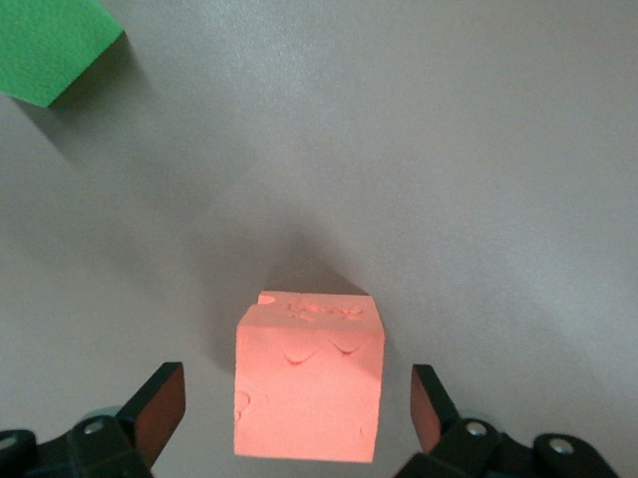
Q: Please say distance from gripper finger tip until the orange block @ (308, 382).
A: 0.008 meters.
